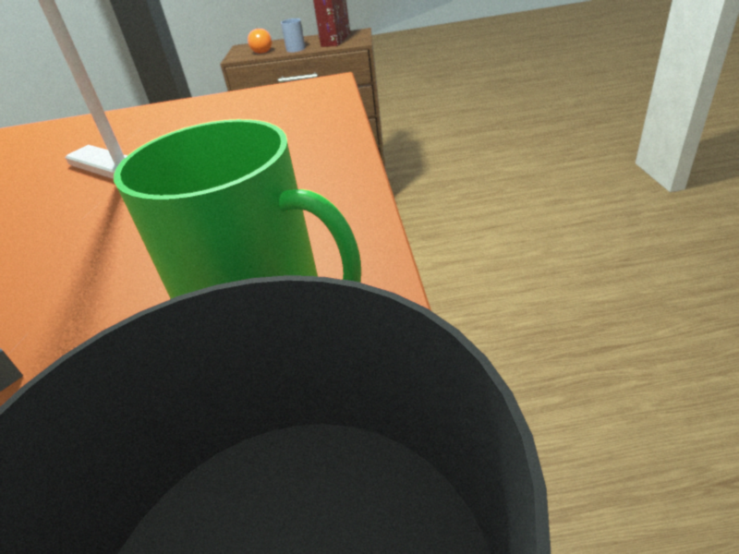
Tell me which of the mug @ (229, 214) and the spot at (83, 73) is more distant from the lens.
the spot at (83, 73)
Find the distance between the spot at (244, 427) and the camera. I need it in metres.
0.250 m
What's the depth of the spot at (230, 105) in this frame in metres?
0.644 m
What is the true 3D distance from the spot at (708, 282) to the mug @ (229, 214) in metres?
1.740 m
